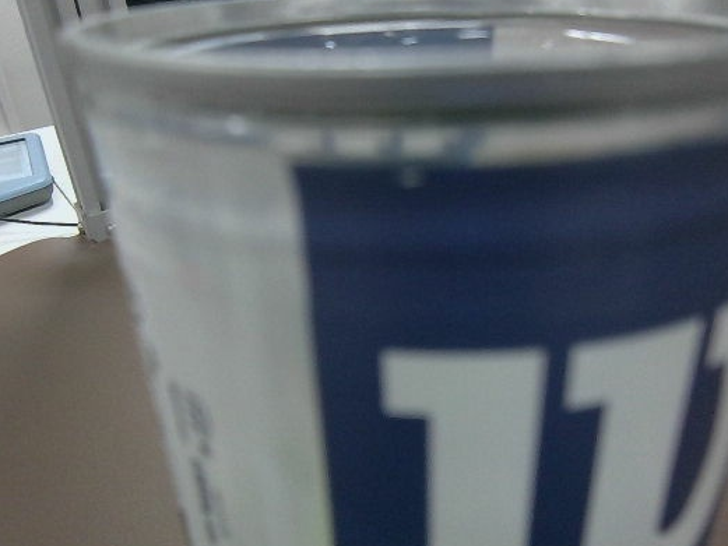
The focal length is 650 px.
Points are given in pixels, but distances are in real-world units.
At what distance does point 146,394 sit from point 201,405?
222 millimetres

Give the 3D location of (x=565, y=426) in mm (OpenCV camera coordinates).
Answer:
(41, 31, 130)

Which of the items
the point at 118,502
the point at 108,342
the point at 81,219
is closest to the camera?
the point at 118,502

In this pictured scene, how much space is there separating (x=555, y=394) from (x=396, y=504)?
0.038 meters

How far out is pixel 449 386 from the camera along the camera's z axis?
0.115 metres

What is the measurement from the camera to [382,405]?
11.4cm

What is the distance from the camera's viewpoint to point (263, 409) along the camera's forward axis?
0.124 m

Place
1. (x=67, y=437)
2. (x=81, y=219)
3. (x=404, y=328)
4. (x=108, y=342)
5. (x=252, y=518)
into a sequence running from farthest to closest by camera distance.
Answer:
(x=81, y=219)
(x=108, y=342)
(x=67, y=437)
(x=252, y=518)
(x=404, y=328)

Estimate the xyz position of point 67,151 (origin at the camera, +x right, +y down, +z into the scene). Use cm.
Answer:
(-20.6, -8.4, 45.6)

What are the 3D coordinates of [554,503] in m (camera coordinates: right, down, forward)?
(0.038, 0.047, 0.130)

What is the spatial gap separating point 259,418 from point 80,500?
0.203 meters

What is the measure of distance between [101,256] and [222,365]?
1.239 ft

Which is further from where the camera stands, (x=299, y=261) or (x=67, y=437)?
(x=67, y=437)

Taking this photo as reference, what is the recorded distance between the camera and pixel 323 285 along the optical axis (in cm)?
11.5

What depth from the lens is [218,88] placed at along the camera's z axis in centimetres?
14.8

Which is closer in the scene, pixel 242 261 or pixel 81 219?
pixel 242 261

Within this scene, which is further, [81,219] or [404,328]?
[81,219]

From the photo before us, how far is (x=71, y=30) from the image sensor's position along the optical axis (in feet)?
1.368

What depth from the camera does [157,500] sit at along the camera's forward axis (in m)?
0.282

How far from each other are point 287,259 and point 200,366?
3.6cm

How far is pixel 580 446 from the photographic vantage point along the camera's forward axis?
5.26 inches

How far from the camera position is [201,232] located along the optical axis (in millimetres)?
132

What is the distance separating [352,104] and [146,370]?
0.859 feet
